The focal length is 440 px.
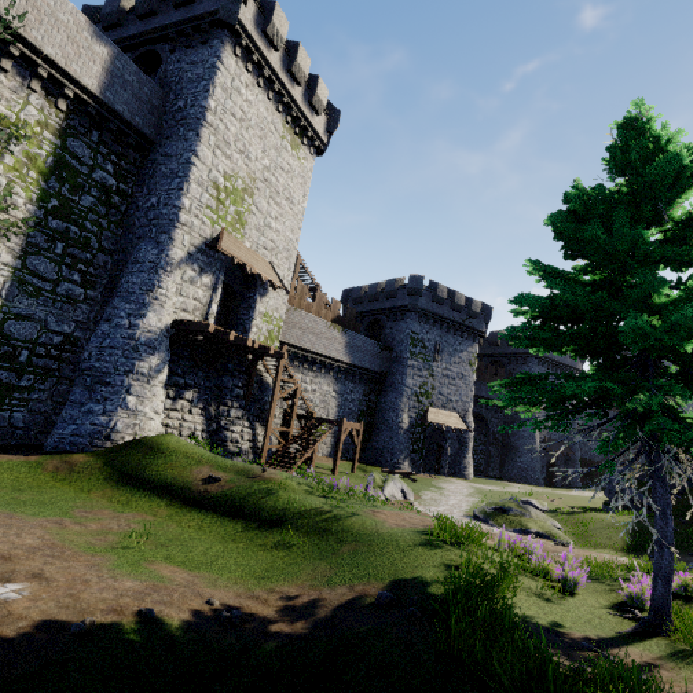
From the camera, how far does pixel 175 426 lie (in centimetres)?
1925

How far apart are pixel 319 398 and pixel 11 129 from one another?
24.0 metres

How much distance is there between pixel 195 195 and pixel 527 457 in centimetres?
4402

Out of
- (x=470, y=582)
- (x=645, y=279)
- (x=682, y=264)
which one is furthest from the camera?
(x=682, y=264)

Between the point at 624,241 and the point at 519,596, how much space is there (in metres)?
7.16

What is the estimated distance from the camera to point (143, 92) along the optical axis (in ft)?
61.8

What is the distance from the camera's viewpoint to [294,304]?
1236 inches

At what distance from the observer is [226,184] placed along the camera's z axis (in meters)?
20.7

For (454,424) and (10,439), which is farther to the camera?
(454,424)

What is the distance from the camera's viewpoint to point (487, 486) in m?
38.8

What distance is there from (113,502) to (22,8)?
16.7 metres

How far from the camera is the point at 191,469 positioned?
49.9ft

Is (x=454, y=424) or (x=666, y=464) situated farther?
(x=454, y=424)

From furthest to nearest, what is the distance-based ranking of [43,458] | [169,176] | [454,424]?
[454,424]
[169,176]
[43,458]

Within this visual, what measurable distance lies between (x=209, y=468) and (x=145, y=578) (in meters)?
7.40

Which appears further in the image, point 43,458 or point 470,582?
point 43,458

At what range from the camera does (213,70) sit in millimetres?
19409

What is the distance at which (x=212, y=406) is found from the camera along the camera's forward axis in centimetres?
2169

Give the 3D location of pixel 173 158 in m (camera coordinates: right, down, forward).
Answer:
(-7.70, -8.39, 18.96)

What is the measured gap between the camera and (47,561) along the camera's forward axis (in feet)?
26.2

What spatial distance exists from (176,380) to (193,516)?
27.0 feet

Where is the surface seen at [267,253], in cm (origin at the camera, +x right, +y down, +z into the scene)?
(-447, -528, 2438)

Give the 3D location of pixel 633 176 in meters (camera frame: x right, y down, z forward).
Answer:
(5.78, -3.45, 8.78)
